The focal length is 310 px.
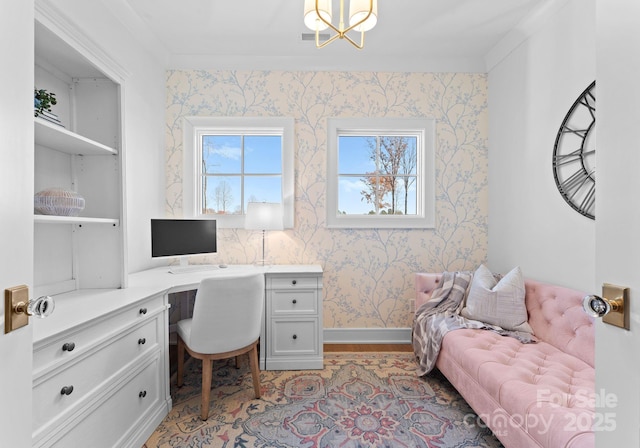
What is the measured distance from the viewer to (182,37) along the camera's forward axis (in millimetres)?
2660

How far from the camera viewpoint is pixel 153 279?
2.17m

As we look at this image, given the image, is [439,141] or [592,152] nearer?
[592,152]

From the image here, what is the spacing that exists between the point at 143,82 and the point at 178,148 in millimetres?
610

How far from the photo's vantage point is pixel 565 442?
3.72 feet

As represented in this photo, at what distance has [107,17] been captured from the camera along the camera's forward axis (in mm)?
2180

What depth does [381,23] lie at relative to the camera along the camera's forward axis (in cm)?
247

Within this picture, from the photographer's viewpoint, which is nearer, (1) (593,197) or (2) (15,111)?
(2) (15,111)

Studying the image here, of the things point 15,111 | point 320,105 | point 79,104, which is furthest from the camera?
point 320,105

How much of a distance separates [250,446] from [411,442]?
0.88m

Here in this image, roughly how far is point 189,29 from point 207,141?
0.95m

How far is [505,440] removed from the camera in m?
1.44

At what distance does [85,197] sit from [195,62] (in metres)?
1.81

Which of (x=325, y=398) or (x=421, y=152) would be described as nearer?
(x=325, y=398)

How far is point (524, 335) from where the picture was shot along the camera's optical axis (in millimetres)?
2074

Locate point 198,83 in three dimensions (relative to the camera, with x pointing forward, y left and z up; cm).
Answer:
(294, 117, 135)

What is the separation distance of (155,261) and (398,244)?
227 centimetres

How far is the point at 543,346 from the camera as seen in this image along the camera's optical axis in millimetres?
1927

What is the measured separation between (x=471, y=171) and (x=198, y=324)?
2.76 metres

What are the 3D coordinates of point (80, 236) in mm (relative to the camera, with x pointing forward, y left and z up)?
(1744, 1368, -71)

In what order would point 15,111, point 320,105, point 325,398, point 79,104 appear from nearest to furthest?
point 15,111 < point 79,104 < point 325,398 < point 320,105

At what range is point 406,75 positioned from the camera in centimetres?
299

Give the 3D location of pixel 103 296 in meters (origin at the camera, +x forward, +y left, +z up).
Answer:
(1.64, 1.16, -0.39)
